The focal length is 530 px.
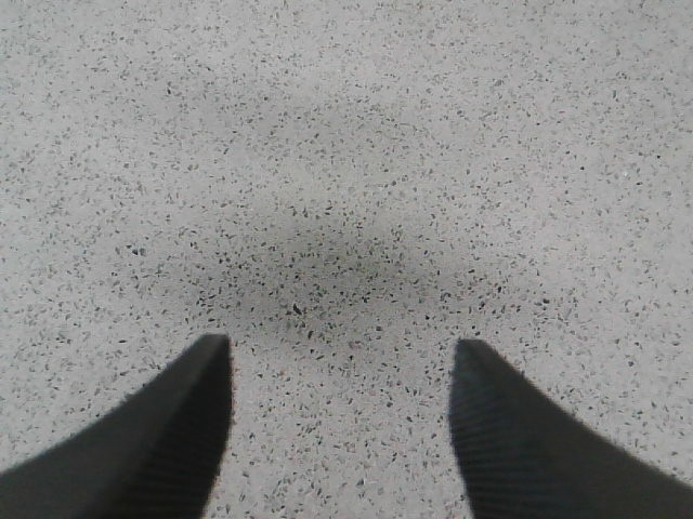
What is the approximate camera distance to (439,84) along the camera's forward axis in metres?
0.295

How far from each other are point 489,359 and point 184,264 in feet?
0.624

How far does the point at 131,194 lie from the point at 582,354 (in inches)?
9.19

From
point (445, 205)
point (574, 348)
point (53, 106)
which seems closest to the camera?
point (574, 348)

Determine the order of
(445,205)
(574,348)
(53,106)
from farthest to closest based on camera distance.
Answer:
(53,106)
(445,205)
(574,348)

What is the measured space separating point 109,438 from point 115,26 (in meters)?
0.296

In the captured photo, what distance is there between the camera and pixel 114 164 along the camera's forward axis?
281 mm

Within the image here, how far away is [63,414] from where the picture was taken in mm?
240

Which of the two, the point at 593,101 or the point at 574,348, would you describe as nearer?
the point at 574,348

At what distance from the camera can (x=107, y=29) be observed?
308 mm

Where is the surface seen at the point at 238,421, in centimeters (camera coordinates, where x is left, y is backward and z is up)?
(4.6, -23.9, -7.8)

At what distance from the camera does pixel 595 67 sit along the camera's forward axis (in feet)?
0.976

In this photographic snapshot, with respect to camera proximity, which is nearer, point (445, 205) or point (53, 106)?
point (445, 205)

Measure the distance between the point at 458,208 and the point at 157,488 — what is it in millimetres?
213

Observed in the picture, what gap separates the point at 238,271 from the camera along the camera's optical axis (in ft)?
0.859

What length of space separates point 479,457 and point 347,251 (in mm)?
160

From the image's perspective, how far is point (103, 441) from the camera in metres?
0.074

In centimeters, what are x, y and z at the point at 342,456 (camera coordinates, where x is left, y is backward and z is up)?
(0.0, -23.4, -9.2)

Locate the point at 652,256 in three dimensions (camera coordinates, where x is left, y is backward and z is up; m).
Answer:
(-0.151, -0.263, -0.005)

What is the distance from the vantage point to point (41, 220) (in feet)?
0.888

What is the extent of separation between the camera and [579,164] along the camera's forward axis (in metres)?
0.279

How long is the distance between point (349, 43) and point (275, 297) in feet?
0.499
